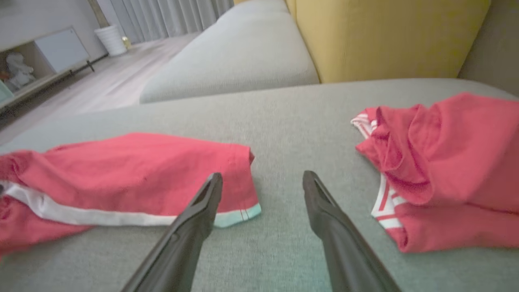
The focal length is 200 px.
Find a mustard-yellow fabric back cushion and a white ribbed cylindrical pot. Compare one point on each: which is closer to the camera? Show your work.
Mustard-yellow fabric back cushion: pixel (385, 36), depth ~ 40.4 cm
White ribbed cylindrical pot: pixel (110, 40), depth ~ 272.0 cm
Compare the depths: 40.4 < 272.0
Answer: mustard-yellow fabric back cushion
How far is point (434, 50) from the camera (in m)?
0.413
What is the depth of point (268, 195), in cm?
19.7
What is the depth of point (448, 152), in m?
0.163
